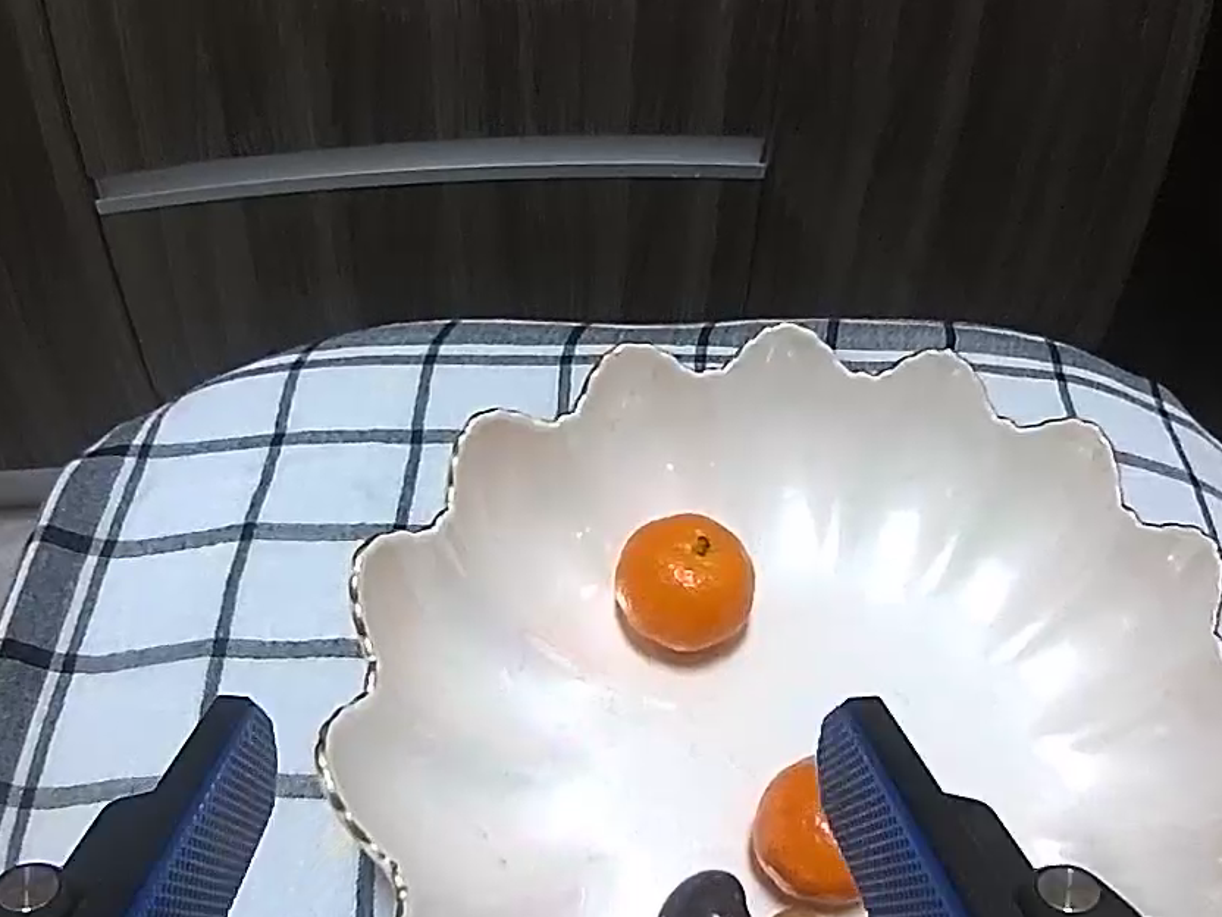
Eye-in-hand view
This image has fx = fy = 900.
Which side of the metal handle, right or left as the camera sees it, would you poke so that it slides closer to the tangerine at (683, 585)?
Left
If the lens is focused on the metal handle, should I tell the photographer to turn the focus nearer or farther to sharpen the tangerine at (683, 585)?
Nearer
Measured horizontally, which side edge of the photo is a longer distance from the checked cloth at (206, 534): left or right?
Right
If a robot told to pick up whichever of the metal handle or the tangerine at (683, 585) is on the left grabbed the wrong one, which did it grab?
The tangerine
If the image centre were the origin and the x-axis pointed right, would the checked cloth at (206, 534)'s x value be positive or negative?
Negative
